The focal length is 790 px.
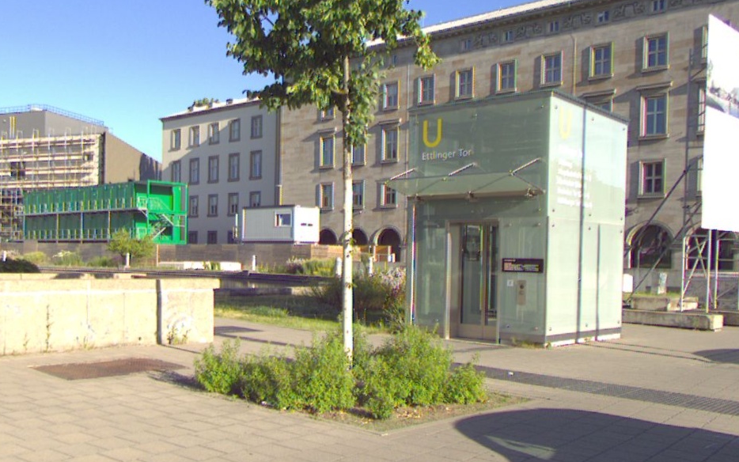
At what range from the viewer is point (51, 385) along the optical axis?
288 inches

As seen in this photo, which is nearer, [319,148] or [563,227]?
[563,227]

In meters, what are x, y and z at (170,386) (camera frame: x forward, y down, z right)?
(7.66, 1.51, -1.99)

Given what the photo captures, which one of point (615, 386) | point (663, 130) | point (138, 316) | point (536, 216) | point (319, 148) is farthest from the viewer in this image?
point (319, 148)

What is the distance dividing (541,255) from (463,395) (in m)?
6.42

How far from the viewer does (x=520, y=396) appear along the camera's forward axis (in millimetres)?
8812

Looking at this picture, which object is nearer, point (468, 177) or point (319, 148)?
point (468, 177)

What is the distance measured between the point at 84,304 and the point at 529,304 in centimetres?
780

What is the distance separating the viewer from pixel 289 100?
852cm

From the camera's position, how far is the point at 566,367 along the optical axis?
1107 centimetres

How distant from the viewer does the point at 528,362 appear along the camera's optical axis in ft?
37.0

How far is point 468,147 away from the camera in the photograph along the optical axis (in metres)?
15.1

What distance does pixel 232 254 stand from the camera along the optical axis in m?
64.8

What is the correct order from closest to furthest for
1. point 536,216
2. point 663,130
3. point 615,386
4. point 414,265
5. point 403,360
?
point 403,360, point 615,386, point 536,216, point 414,265, point 663,130

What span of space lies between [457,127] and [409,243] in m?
2.24

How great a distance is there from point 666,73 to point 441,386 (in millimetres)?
54898

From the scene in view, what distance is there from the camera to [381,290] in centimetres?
1988

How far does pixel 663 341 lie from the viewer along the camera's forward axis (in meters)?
15.4

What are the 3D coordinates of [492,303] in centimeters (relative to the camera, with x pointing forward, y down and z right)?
(1690, 144, 243)

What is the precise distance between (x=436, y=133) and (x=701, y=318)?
844 cm

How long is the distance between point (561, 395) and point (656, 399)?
0.90m

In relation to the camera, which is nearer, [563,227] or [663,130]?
[563,227]

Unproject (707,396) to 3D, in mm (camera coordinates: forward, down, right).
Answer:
(9326, 1734, 3557)
